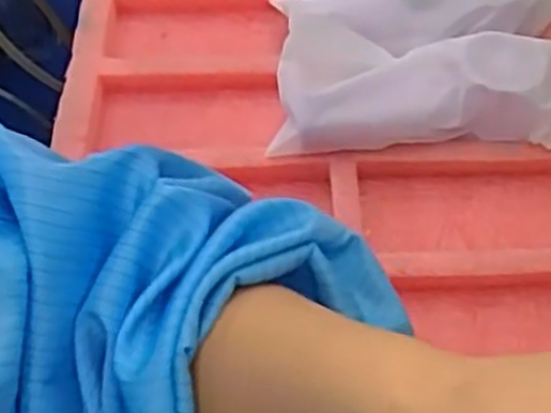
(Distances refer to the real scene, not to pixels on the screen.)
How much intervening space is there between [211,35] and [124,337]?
1.046 feet

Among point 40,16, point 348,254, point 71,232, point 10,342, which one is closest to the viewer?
point 10,342

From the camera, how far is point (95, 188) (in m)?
0.31

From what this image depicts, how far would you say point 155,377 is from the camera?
285 mm

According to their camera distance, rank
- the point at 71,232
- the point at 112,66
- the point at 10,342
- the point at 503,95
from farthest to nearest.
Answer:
1. the point at 112,66
2. the point at 503,95
3. the point at 71,232
4. the point at 10,342

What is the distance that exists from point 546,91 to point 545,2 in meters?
0.10

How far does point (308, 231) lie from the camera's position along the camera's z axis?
325mm

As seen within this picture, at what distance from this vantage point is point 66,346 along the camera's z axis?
30.6 centimetres

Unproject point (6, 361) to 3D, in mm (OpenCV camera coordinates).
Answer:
(-83, 48, 269)

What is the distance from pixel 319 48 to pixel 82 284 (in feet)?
0.75

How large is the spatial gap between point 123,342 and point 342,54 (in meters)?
0.24

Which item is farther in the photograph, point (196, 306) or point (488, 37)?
point (488, 37)

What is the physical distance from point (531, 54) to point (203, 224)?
25.6 cm

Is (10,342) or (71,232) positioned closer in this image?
(10,342)

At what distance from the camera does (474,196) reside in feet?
1.58

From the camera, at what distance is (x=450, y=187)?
484mm

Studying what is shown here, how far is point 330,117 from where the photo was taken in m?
0.47

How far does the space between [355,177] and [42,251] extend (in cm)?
23.4

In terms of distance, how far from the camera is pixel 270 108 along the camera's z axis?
1.767 feet

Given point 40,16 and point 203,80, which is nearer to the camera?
point 203,80

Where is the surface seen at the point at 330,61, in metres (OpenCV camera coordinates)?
(0.032, -0.085, 0.473)

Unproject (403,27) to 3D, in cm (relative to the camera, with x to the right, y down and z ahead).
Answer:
(8.3, -11.7, 51.5)

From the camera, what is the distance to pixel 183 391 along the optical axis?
289 mm
